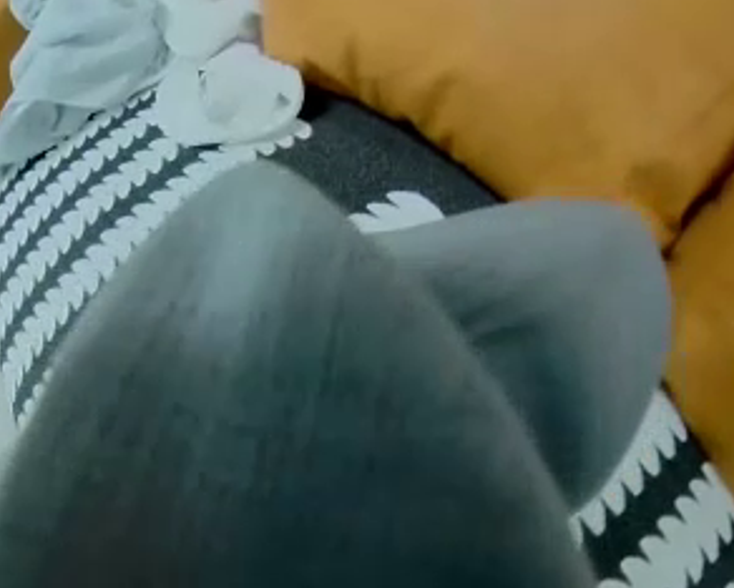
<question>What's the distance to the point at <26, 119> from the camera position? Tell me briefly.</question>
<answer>The distance from the camera to the point at <26, 119> is 0.261 m.</answer>
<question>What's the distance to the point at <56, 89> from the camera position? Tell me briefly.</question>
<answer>The distance from the camera to the point at <56, 89> is 0.266 m.</answer>
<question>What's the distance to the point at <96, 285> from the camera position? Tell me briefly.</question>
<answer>The distance from the camera to the point at <96, 285> is 0.214 m.</answer>
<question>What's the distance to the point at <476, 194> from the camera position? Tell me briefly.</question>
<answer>The distance from the camera to the point at <476, 194> is 0.212 m.</answer>
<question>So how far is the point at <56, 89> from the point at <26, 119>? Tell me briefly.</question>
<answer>distance from the point at <56, 89> to the point at <26, 119> is roughly 0.039 m</answer>
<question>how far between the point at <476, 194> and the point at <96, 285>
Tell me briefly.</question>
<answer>The distance separating the point at <476, 194> and the point at <96, 285> is roughly 0.234 m.</answer>
